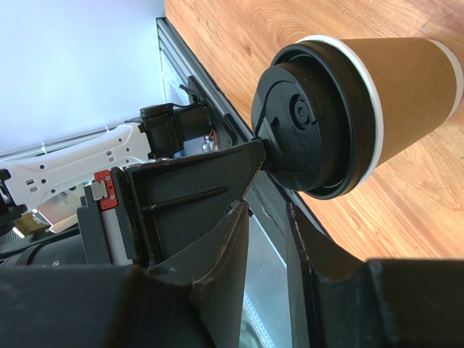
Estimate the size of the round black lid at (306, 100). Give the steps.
Physical span: about 8.4 cm
Edges: (289, 45), (337, 195)
Apparent span = sqrt((337 - 289)^2 + (195 - 45)^2) = 157 px
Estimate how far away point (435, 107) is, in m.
0.18
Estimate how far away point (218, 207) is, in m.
0.18
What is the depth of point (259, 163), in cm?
19.4
